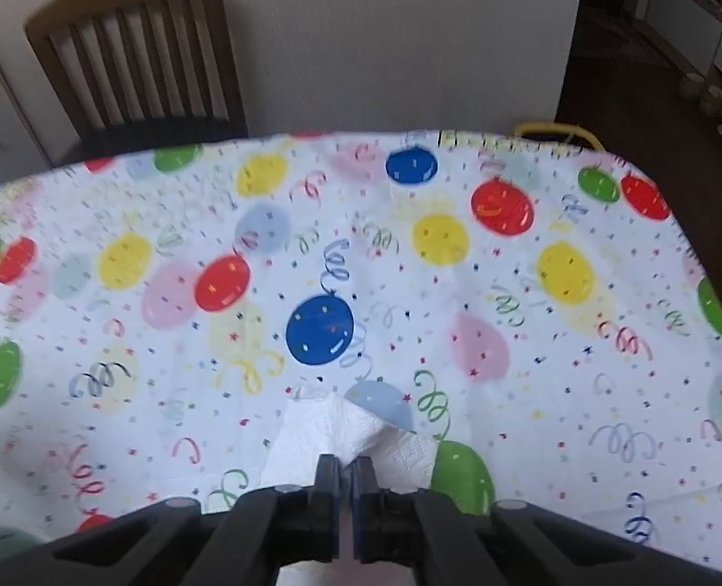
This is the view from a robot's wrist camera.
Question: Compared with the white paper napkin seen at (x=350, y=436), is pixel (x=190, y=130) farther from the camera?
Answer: yes

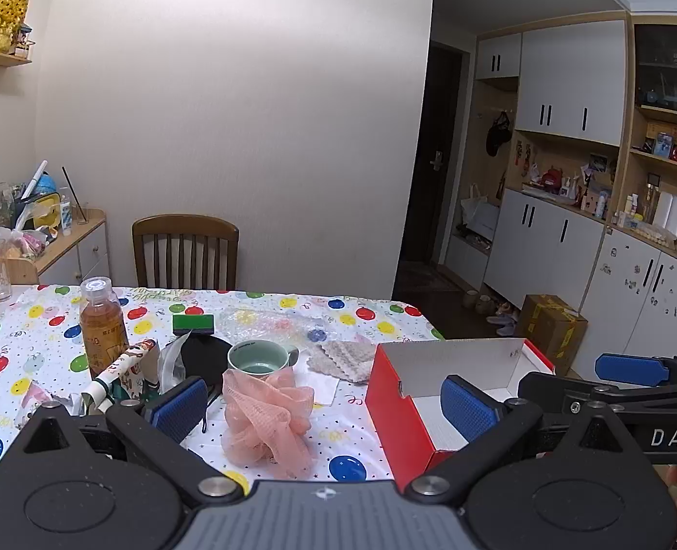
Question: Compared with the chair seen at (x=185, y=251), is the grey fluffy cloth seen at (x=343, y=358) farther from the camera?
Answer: no

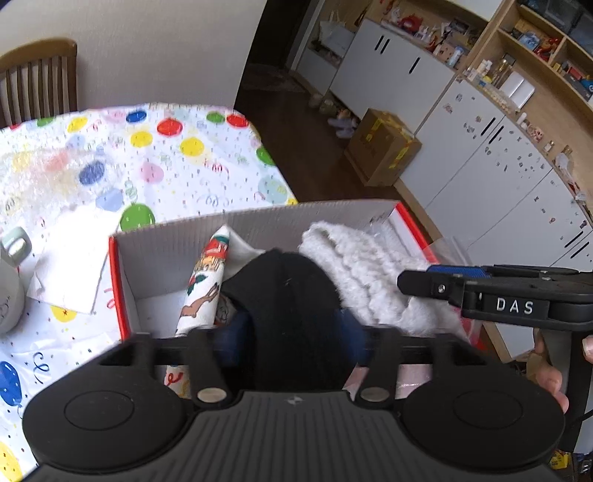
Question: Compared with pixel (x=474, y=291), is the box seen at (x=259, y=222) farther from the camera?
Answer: yes

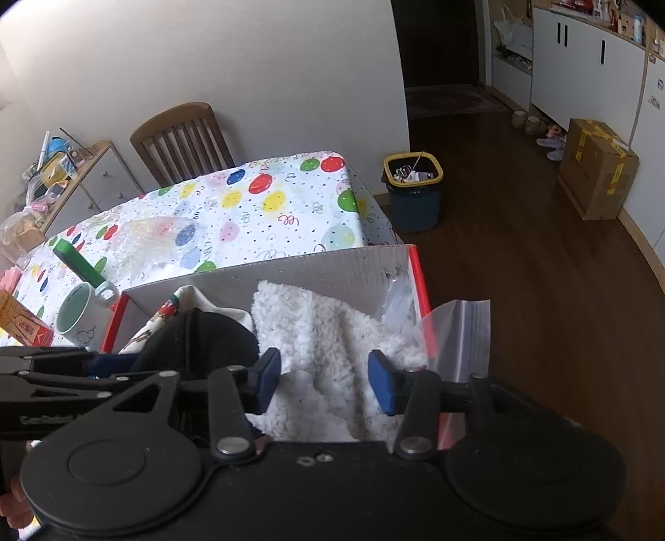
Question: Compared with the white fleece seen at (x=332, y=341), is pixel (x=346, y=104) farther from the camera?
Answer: yes

